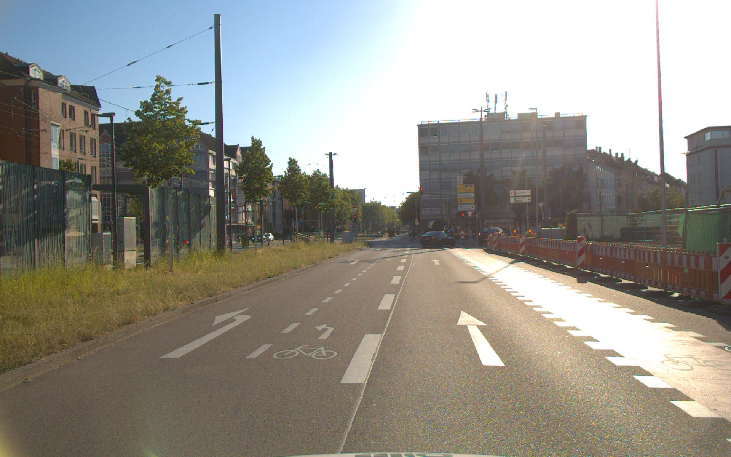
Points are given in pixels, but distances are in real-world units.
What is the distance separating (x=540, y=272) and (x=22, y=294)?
659 inches

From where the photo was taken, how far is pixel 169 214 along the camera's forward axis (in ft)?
60.5

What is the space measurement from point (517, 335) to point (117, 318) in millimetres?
6131

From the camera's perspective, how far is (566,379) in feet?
20.9

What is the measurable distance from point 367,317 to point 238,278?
6.87 meters

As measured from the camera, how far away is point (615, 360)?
7295 mm

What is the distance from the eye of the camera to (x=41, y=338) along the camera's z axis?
8.10m

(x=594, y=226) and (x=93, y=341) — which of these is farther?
(x=594, y=226)

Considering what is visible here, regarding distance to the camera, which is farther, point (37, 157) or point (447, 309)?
point (37, 157)

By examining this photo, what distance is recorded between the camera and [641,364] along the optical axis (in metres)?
7.17

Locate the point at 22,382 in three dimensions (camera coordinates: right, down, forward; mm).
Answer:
(-3554, 1524, 6253)

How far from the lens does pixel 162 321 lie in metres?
10.4

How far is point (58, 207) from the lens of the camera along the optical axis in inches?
597

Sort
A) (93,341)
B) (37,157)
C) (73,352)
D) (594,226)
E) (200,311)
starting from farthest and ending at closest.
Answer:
(37,157), (594,226), (200,311), (93,341), (73,352)

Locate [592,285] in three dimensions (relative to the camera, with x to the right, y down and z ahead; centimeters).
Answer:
(623, 164, 1733)

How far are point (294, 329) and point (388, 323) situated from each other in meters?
1.66

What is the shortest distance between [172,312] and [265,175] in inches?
700

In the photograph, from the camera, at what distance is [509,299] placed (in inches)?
553

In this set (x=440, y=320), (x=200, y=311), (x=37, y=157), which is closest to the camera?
(x=440, y=320)

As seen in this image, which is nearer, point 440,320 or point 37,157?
point 440,320

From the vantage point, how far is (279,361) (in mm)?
7326

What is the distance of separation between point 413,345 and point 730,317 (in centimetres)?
646

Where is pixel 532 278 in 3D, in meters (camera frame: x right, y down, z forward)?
(5.20, 1.65, 19.89)
